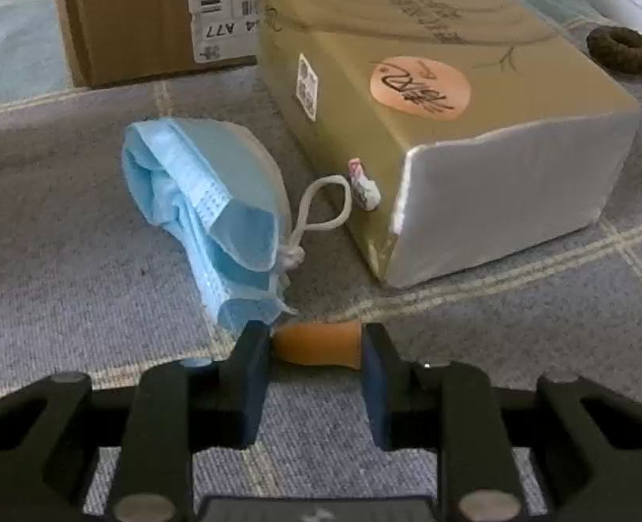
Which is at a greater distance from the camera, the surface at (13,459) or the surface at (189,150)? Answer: surface at (189,150)
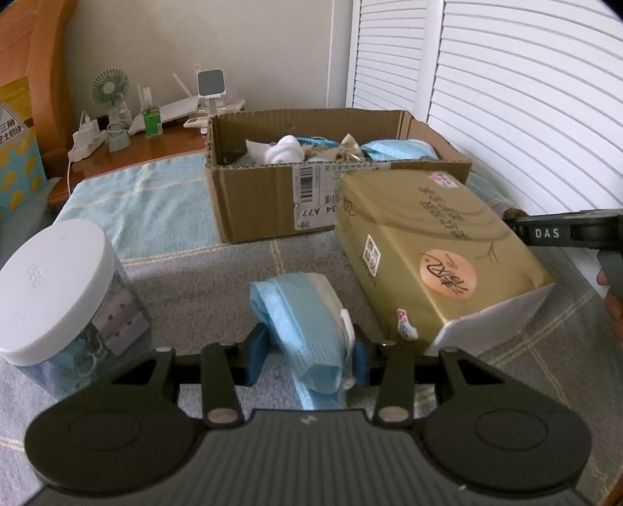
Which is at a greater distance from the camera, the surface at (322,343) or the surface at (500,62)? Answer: surface at (500,62)
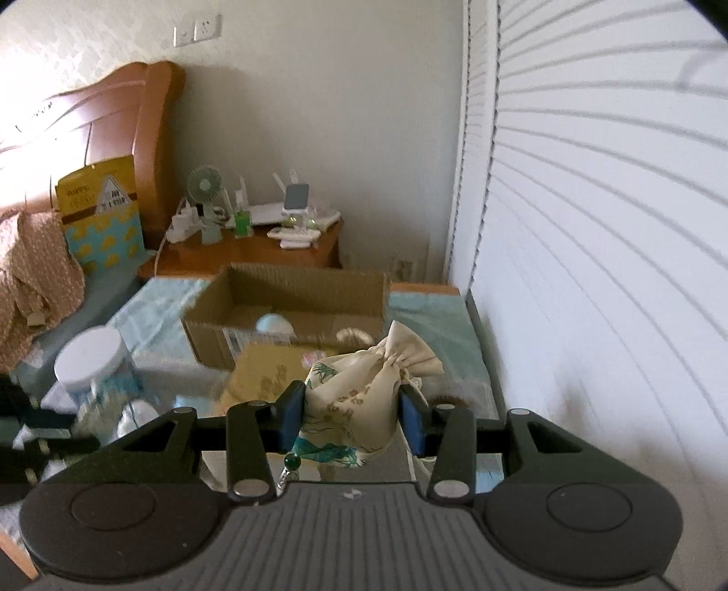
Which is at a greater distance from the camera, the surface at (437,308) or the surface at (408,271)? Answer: surface at (408,271)
